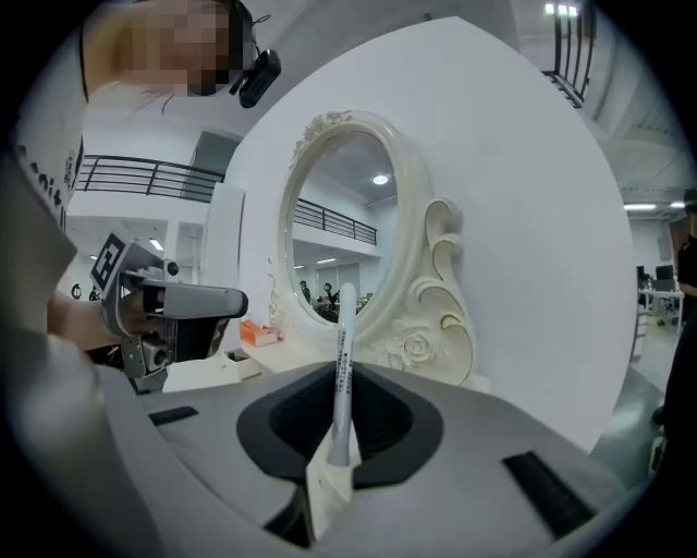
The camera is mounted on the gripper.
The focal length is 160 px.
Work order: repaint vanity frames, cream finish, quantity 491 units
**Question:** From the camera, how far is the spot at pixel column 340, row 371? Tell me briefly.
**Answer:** 9.5 cm.

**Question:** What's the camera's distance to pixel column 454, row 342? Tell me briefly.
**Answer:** About 20.3 cm.

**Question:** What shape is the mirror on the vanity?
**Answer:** An upright oval

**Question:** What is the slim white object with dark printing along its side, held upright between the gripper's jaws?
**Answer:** A marker pen

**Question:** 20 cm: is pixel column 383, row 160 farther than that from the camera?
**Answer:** yes

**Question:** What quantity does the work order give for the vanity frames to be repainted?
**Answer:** The work order gives a quantity of 491 units.

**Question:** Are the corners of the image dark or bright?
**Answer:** Dark

